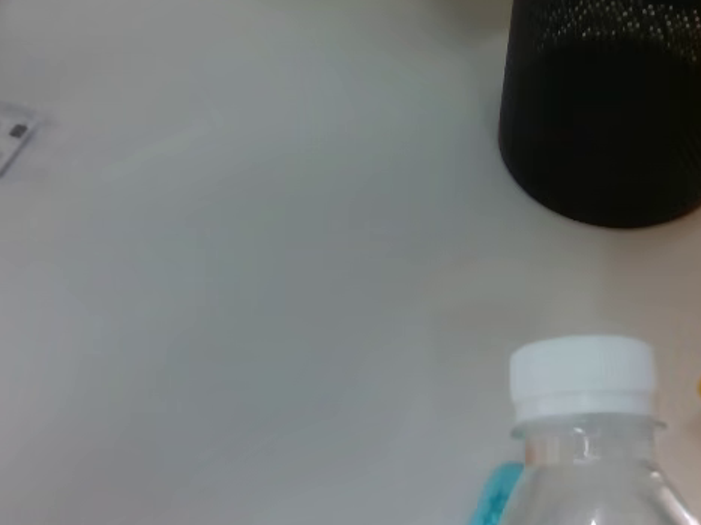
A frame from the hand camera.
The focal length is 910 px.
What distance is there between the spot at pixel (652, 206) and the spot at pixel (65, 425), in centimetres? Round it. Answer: roughly 19 centimetres
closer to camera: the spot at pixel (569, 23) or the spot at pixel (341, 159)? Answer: the spot at pixel (569, 23)
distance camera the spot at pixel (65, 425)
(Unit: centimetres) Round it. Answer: roughly 27 centimetres
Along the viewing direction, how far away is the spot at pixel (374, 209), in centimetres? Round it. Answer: roughly 31 centimetres
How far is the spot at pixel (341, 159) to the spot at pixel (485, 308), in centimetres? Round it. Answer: roughly 8 centimetres
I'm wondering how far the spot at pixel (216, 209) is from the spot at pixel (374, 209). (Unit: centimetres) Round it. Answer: roughly 5 centimetres
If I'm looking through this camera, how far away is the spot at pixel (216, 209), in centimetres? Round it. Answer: roughly 31 centimetres
